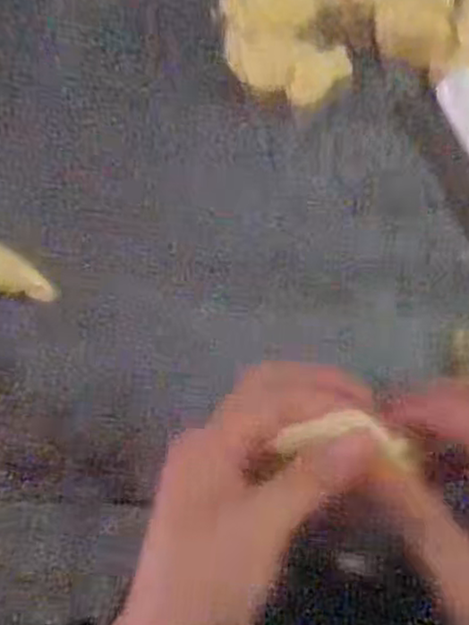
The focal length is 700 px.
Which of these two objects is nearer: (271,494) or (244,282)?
(271,494)

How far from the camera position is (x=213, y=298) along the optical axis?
0.46m

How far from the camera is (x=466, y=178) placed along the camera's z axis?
43.9 cm

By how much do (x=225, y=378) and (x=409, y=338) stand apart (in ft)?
0.40

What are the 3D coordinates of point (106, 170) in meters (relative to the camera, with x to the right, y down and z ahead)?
(-0.079, -0.089, 0.458)

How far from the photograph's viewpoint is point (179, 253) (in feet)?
1.51

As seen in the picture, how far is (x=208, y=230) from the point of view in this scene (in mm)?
461

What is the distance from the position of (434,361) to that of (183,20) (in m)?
0.27

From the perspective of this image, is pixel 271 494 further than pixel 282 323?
No

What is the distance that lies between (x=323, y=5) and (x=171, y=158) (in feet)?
0.44

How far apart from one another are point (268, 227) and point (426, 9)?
0.535 feet

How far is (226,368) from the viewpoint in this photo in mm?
453

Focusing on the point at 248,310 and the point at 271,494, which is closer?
the point at 271,494

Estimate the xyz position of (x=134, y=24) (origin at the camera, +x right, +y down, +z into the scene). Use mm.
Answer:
(-61, -179, 460)

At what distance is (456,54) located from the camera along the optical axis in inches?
17.19

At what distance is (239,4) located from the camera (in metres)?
0.46

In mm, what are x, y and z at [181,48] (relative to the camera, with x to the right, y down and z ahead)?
(-32, -166, 462)

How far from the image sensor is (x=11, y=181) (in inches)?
17.62

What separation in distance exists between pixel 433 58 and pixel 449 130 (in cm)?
4.5

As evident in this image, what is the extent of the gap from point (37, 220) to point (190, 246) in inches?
3.72

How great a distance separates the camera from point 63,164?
452mm
